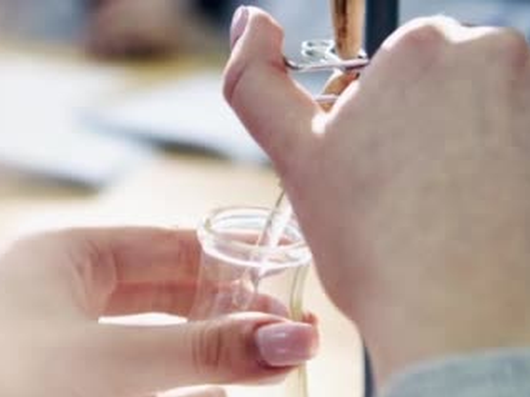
Q1. What's the depth to the metal clamp @ (324, 64)?
[a] 36.4 inches
[b] 17.0 inches
[c] 78.1 inches
[d] 167.5 inches
A1. [b]

Q2. Determine the physical width of the metal clamp @ (324, 64).
[a] 0.9 inches
[b] 0.4 inches
A2. [a]

